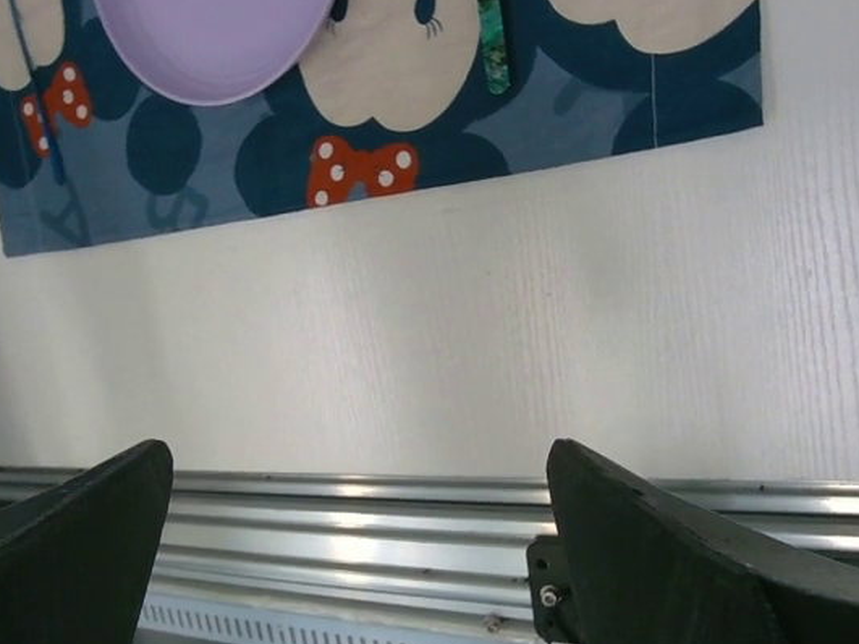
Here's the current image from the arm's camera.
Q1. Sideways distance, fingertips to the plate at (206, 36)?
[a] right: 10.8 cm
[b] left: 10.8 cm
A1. b

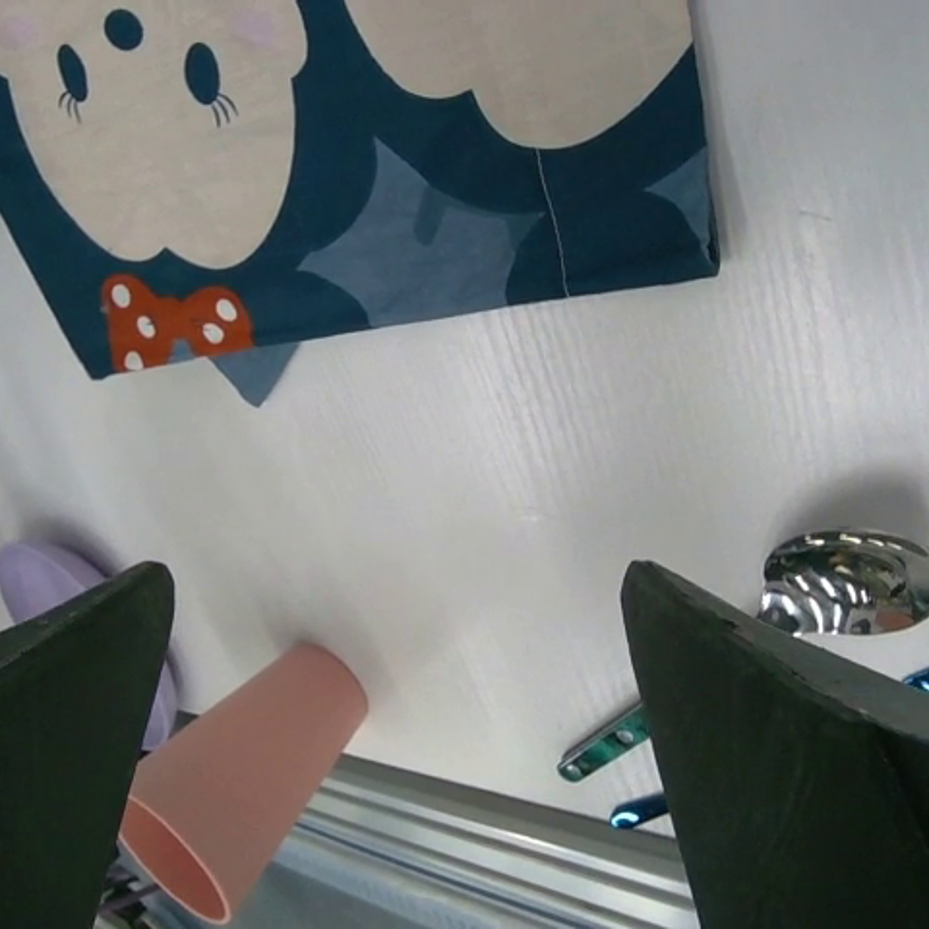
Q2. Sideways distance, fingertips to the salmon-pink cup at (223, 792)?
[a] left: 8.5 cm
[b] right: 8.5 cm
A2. a

